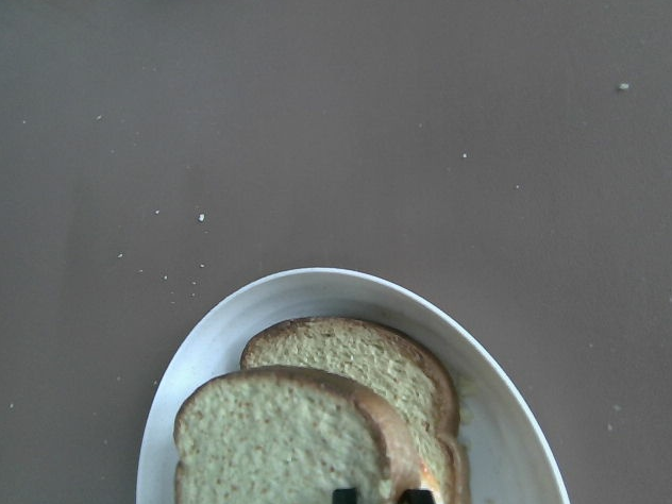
(1) Measure the straight-line distance from the spot at pixel column 78, row 213 to the spot at pixel column 603, row 252. Report lengths in cm. Use a full sentence.
Solution: The 3D distance between the spot at pixel column 78, row 213 and the spot at pixel column 603, row 252 comes to 33.9 centimeters.
(2) Identify the one closer to the camera: the spot at pixel column 643, row 110 or the spot at pixel column 290, row 199. Use a full sentence.
Solution: Comparing how far the spot at pixel column 643, row 110 and the spot at pixel column 290, row 199 are from the camera, the nearer is the spot at pixel column 643, row 110.
(3) The spot at pixel column 544, row 353: less than 8 centimeters from camera? True or false?
Solution: false
(4) Quick one: depth of the spot at pixel column 278, row 409 (cm)? Use a full sentence.
Solution: In this image, the depth of the spot at pixel column 278, row 409 is roughly 17.5 centimeters.
(5) How far away from the viewer does the spot at pixel column 603, row 252 sit (cm)? Use a full sentence.
Solution: From the viewpoint of this photo, the spot at pixel column 603, row 252 is 18.2 centimeters away.
(6) does the camera sit more than 20 centimeters from the spot at pixel column 78, row 213
True or false?
Solution: true
